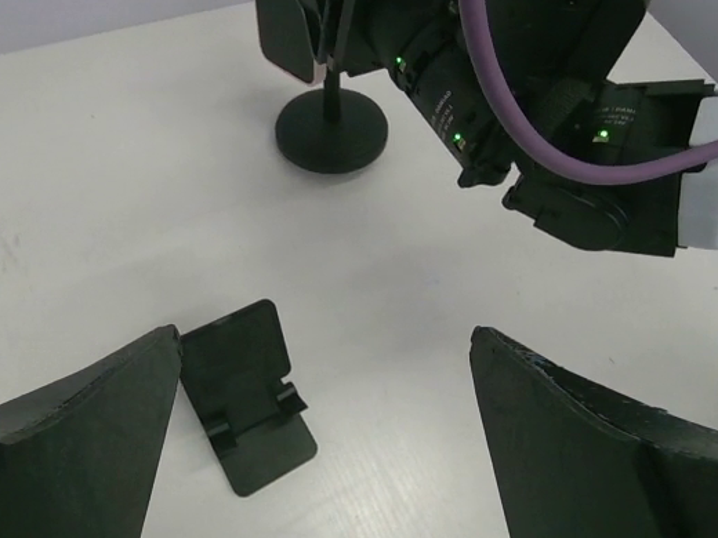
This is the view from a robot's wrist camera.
Tell which is farther away: the spot at pixel (118, 455) or the spot at pixel (675, 447). -> The spot at pixel (118, 455)
How far into the scene is the spot at pixel (569, 286), counting from the camera? -> 52.6 cm
At what distance from the camera does the spot at pixel (282, 166) appear? -> 52.8 cm
